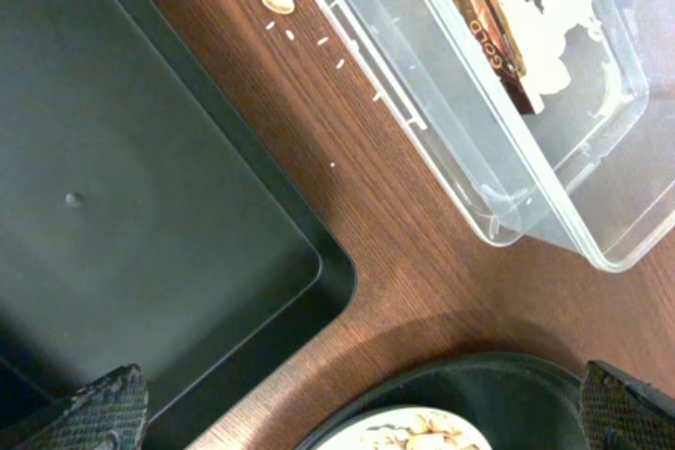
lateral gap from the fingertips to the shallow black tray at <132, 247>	131 mm to the left
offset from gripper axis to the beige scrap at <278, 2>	51 mm to the left, 77 mm up
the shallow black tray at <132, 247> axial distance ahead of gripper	148 mm
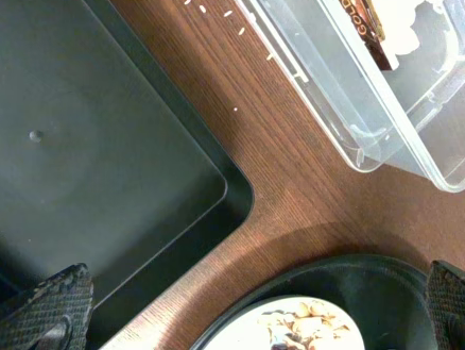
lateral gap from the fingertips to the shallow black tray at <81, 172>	131 mm to the left
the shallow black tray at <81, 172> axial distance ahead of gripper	148 mm
